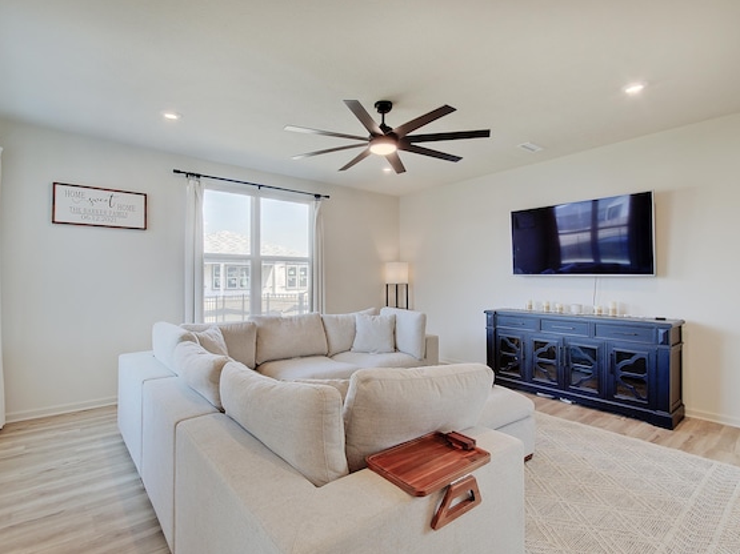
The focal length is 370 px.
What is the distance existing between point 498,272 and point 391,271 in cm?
166

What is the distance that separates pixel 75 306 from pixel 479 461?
394cm

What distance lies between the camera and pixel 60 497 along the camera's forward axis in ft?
6.88

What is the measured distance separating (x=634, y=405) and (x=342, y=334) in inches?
110

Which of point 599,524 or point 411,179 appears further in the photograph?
point 411,179

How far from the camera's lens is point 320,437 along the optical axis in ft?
3.74

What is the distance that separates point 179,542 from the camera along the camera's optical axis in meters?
1.50

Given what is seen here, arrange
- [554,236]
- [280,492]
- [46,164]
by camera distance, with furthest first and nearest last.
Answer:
[554,236] > [46,164] > [280,492]

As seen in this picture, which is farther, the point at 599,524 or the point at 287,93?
the point at 287,93

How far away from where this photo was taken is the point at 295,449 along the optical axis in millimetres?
1173

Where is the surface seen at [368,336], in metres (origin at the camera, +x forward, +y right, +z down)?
(4.06, -0.02, 0.64)

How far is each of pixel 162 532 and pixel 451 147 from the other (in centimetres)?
389

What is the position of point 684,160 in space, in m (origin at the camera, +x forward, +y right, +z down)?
(3.54, 2.87, -1.07)

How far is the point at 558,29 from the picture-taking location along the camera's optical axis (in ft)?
6.99

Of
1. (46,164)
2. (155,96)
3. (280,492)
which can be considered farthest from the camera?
(46,164)

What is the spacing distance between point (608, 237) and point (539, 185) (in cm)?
104

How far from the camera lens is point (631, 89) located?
2.81 metres

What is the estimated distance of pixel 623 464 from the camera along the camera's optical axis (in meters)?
2.58

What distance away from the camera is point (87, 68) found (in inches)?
95.5

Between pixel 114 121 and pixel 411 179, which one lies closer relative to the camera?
pixel 114 121

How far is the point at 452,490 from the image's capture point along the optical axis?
3.64 feet

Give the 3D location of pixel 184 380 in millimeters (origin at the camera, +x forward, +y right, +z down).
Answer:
(2009, -1017, 565)

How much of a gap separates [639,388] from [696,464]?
941 millimetres
